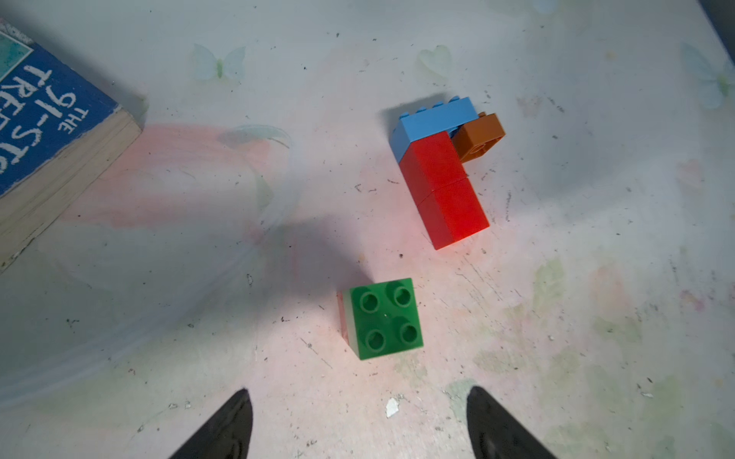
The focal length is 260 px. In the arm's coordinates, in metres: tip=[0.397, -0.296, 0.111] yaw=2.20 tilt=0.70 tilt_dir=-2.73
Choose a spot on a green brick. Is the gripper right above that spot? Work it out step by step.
Green brick: at (379, 313)
Spot straight below the gripper: (335, 348)
Error right in the image: about 0.013 m
Error up in the image: about 0.025 m
Image right, in the arm's axes = (cos(yaw), sin(yaw)) = (cos(2.20), sin(2.20)) = (-0.589, 0.808)
Image up, in the arm's axes = (-sin(yaw), cos(yaw)) = (-0.808, -0.589)
Move = error right * image right + error up * image up = 0.013 * (-0.589, 0.808) + 0.025 * (-0.808, -0.589) = (-0.028, -0.004) m
New position = tip + move = (0.397, -0.296) + (-0.028, -0.004) = (0.369, -0.300) m
Distance to move = sqrt((-0.028)^2 + (-0.004)^2) = 0.028 m
Lined up (within 0.02 m)? 0.028 >= 0.02, so no
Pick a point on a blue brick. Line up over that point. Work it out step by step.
Blue brick: at (445, 117)
Spot straight below the gripper: (335, 348)
Error right in the image: about 0.080 m
Error up in the image: about 0.162 m
Image right, in the arm's axes = (cos(yaw), sin(yaw)) = (cos(2.20), sin(2.20)) = (-0.589, 0.808)
Image up, in the arm's axes = (-sin(yaw), cos(yaw)) = (-0.808, -0.589)
Move = error right * image right + error up * image up = 0.080 * (-0.589, 0.808) + 0.162 * (-0.808, -0.589) = (-0.178, -0.031) m
New position = tip + move = (0.397, -0.296) + (-0.178, -0.031) = (0.219, -0.327) m
Distance to move = sqrt((-0.178)^2 + (-0.031)^2) = 0.181 m
Lined up to begin with (within 0.02 m)? 0.181 >= 0.02, so no
